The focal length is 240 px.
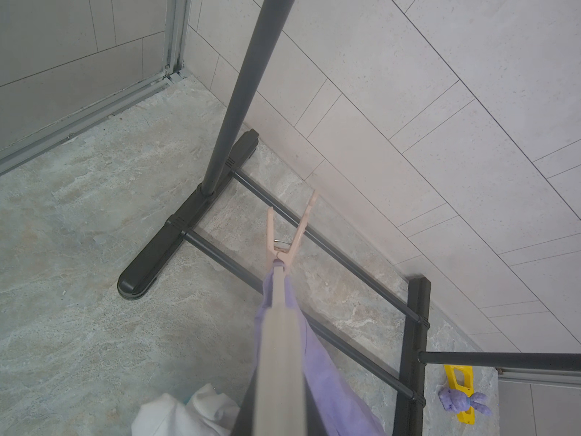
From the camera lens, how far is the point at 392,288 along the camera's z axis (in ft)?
1.974

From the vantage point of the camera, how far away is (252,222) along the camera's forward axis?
471mm

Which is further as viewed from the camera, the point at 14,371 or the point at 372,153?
the point at 372,153

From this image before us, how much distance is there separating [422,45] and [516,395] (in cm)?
86.9

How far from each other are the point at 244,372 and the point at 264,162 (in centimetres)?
38.2

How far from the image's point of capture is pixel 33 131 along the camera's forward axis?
0.363m

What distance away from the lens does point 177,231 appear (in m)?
0.359

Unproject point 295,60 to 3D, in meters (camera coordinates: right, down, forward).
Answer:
(0.007, -0.296, 0.505)

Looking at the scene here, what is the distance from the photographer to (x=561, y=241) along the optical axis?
18.01 inches

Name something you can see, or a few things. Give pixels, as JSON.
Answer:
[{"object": "t-shirt", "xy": [322, 373]}]

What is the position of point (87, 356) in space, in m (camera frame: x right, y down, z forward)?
(-0.253, 0.162, 0.284)

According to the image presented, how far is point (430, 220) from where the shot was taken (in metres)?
0.558

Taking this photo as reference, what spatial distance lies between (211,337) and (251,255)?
0.143 meters

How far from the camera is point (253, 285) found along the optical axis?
1.329 feet

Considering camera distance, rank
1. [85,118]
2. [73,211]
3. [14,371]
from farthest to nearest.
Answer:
[85,118] > [73,211] > [14,371]

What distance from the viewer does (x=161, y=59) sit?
47.9 cm

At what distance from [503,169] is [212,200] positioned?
502 mm
